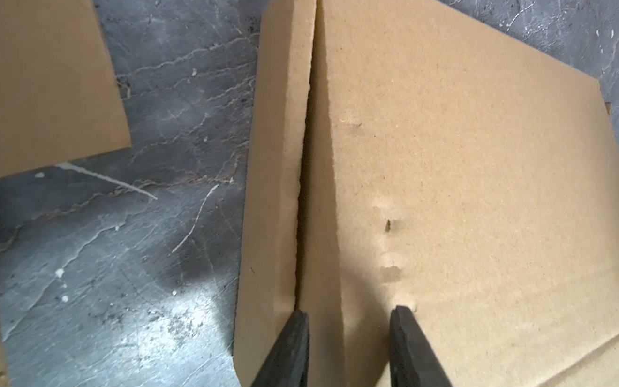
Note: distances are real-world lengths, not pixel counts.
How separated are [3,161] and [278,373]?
0.108 m

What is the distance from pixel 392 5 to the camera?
11.9cm

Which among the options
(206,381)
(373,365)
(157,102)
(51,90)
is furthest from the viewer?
(206,381)

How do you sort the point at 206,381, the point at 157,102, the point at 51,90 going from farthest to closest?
1. the point at 206,381
2. the point at 157,102
3. the point at 51,90

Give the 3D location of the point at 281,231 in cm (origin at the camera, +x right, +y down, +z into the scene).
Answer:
(-0.9, 1.1, 11.0)

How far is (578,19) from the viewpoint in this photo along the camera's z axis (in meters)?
0.286

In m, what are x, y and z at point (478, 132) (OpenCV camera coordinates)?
(0.077, -0.026, 0.133)

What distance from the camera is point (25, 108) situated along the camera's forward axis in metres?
0.113

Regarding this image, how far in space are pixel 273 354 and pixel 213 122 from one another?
0.101m

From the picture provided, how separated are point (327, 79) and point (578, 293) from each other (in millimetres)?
168

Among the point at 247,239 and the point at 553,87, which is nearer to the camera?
the point at 247,239

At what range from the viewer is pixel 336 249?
3.75 inches

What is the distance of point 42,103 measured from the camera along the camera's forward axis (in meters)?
0.114

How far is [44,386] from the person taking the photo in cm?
14.2

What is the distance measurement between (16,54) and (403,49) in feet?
0.440

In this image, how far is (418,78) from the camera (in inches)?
4.70

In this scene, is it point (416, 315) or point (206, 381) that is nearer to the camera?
point (416, 315)

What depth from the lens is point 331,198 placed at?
0.098 meters

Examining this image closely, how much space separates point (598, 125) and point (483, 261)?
0.599ft

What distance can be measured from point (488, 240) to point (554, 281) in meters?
0.052

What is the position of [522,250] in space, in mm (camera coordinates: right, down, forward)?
(97, 24, 137)

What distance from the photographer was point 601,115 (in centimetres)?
21.3

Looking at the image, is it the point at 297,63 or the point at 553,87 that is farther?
the point at 553,87
